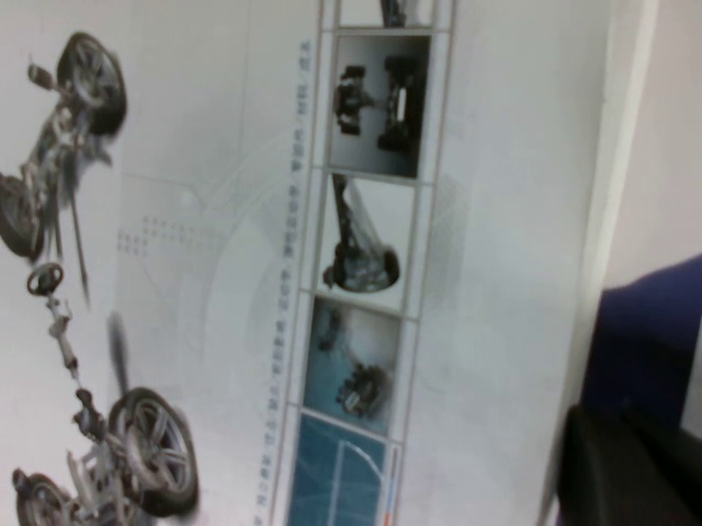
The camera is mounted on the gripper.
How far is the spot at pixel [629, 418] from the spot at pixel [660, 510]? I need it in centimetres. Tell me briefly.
3 cm
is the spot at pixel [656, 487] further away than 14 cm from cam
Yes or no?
No.
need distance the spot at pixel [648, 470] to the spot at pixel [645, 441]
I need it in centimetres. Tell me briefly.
approx 1 cm
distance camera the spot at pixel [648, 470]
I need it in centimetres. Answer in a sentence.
That's 9 cm.
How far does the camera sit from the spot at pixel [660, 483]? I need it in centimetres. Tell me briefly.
9 cm from the camera.
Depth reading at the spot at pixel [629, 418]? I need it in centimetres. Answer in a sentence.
It's about 11 cm away.
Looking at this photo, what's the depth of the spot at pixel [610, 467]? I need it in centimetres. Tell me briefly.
Estimated at 9 cm.
